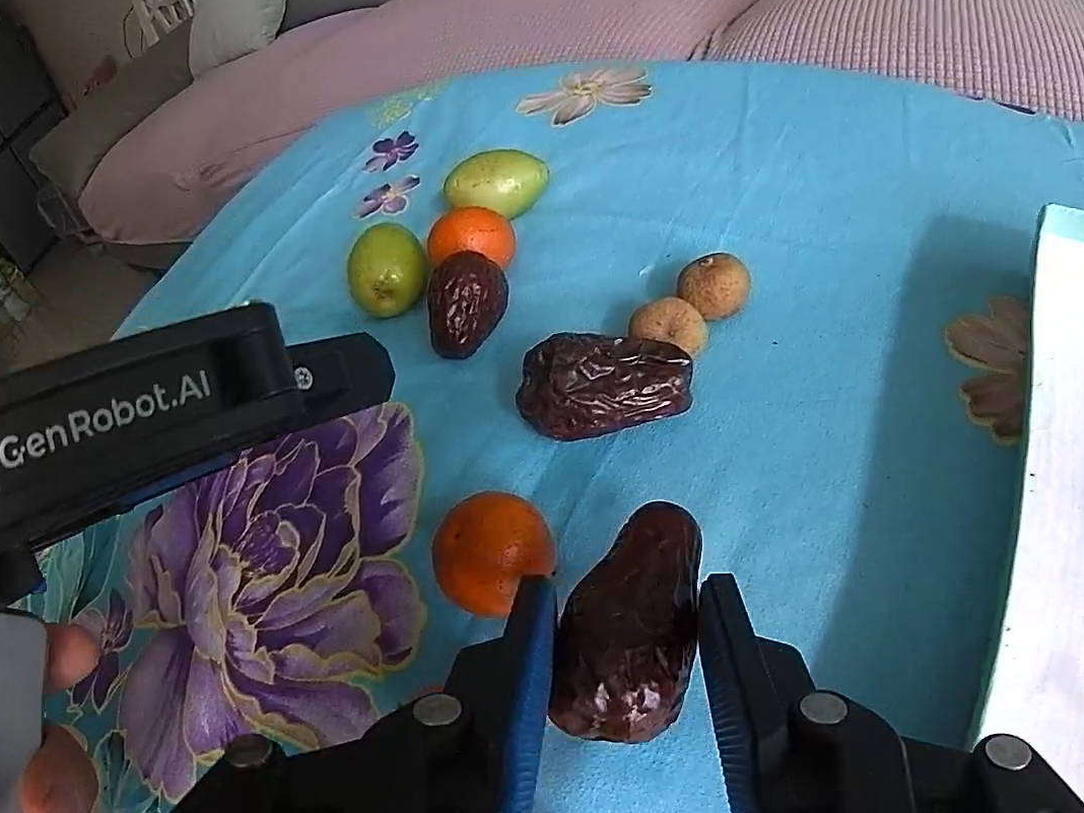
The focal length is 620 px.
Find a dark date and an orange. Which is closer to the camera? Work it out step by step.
Dark date: pixel (629, 629), depth: about 11.7 cm
Orange: pixel (492, 550), depth: about 16.3 cm
Comparison: 11.7 < 16.3
Closer: dark date
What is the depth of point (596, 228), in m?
0.273
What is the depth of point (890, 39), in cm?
35.4
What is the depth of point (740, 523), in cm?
17.5
